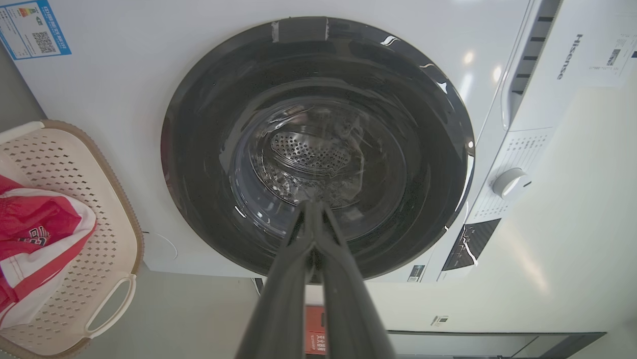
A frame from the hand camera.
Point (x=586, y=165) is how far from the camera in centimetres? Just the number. 46.5
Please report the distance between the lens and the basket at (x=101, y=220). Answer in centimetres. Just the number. 44.0
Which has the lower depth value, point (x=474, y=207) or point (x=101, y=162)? point (x=101, y=162)
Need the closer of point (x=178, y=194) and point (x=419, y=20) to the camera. point (x=419, y=20)
